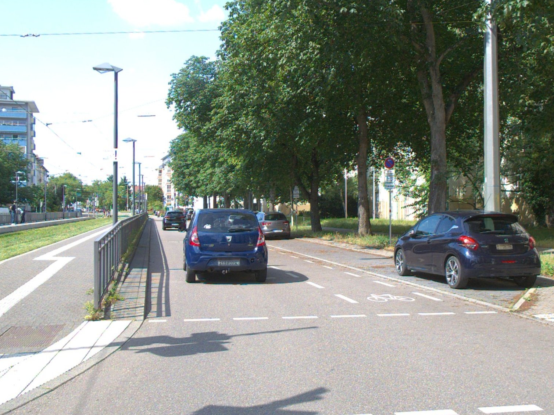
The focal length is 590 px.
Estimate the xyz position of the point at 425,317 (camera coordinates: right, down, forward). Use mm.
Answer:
(2084, 1471, 8321)

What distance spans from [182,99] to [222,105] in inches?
103

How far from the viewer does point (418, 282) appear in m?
12.4

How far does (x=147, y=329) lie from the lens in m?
7.29

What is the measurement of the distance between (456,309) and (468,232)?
292cm

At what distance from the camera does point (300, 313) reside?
859cm

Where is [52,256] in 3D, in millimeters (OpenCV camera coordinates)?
(-5684, 1193, 15042)

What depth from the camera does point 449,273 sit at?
460 inches

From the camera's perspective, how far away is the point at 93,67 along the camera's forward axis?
14.2 meters

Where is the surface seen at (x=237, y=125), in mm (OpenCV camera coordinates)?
(-1998, -3920, 29734)

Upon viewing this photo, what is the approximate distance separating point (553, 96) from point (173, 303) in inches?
634

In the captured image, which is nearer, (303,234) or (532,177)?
(303,234)

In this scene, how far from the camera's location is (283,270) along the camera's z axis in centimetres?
1511

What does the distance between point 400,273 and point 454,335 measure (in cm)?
703

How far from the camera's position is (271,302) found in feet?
31.4

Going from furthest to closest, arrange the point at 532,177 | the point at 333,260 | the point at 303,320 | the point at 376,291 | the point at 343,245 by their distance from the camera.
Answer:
1. the point at 532,177
2. the point at 343,245
3. the point at 333,260
4. the point at 376,291
5. the point at 303,320

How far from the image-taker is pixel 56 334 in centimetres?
702

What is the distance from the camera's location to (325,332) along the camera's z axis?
285 inches

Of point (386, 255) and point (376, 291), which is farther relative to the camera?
point (386, 255)

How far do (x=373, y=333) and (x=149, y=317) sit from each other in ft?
10.0

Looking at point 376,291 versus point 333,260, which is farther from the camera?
point 333,260

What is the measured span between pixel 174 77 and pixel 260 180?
7.98 m

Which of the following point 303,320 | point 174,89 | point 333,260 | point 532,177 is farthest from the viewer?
point 532,177
